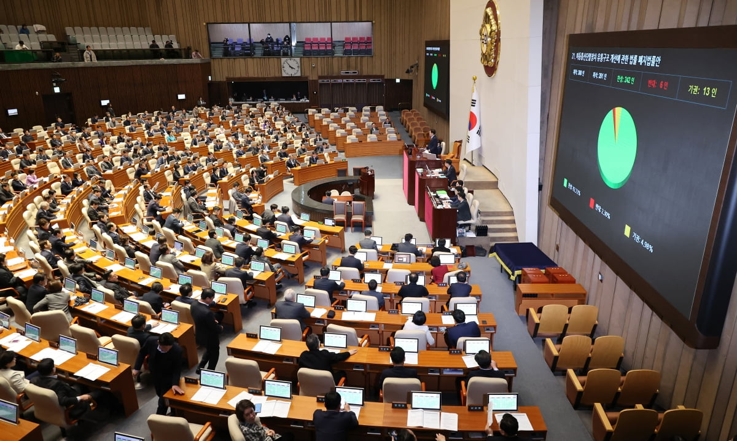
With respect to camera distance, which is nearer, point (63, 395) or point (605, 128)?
point (63, 395)

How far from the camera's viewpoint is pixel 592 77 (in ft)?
26.7

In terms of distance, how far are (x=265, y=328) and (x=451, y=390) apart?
8.92 feet

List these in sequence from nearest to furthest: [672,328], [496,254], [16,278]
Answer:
[672,328] < [16,278] < [496,254]

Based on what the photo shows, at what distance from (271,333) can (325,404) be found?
206 cm

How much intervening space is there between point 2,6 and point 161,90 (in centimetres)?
849

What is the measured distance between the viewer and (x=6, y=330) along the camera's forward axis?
6.99 metres

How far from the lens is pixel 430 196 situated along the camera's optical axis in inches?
509

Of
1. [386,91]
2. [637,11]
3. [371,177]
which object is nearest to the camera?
[637,11]

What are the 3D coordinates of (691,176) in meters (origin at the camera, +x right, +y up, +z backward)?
(3.64, 0.49, -5.57)

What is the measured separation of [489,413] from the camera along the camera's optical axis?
5312 mm

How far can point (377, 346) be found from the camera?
789 centimetres

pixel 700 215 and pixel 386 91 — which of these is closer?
pixel 700 215

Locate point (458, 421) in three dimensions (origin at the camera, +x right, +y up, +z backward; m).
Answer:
(0.97, -2.17, -5.35)

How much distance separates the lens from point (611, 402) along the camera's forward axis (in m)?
6.48

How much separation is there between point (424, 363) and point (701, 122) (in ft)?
13.8

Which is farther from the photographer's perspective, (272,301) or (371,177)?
(371,177)

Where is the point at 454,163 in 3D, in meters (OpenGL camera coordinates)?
(2.90, 1.91, -16.61)

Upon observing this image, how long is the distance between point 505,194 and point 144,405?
10119mm

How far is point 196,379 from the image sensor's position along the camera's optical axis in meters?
5.96

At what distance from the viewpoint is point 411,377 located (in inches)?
231

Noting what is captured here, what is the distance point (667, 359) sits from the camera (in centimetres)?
655

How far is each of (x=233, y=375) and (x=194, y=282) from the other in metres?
2.96
